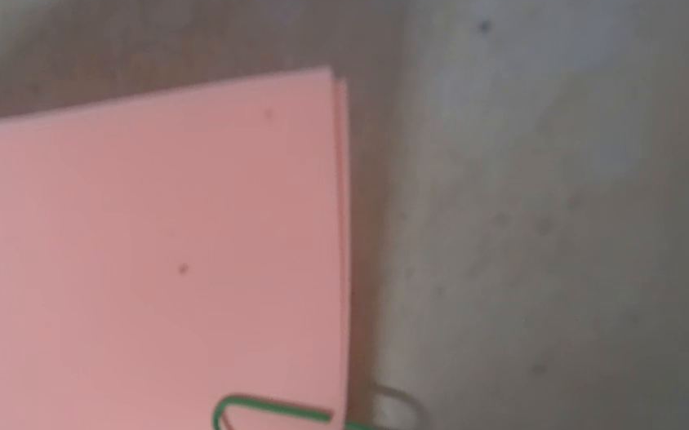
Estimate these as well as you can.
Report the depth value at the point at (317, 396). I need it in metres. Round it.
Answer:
Close to 0.08 m.
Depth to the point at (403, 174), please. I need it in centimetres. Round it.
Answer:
Estimated at 7 cm.
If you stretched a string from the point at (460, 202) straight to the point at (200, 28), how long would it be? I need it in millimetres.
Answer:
Estimated: 41 mm.
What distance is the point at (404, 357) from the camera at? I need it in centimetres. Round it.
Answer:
Looks like 7 cm.
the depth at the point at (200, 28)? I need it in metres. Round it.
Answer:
That's 0.08 m.
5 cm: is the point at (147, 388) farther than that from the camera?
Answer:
Yes
